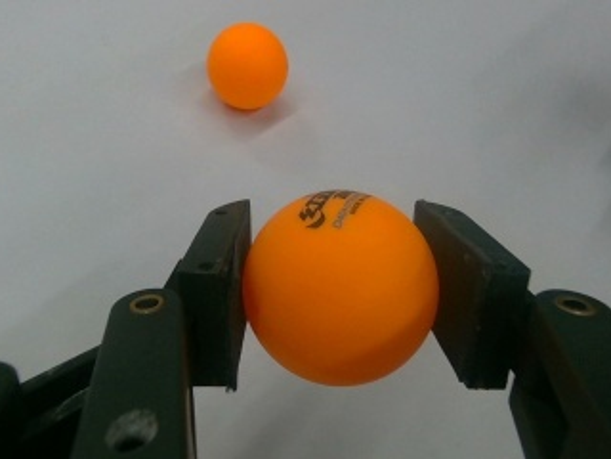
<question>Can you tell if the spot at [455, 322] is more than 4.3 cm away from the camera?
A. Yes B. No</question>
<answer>A.</answer>
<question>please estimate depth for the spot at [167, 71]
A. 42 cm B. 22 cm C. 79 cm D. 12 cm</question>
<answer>B.</answer>
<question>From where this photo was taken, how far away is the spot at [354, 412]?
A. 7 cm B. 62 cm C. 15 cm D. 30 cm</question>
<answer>C.</answer>
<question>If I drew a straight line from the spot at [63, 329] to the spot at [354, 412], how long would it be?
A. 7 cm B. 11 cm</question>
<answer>B.</answer>
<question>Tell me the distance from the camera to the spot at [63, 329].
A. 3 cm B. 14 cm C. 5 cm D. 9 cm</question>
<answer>B.</answer>
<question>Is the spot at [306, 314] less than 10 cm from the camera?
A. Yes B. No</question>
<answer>A.</answer>
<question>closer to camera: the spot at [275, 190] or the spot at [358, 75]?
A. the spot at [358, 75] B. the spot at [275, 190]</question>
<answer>B.</answer>
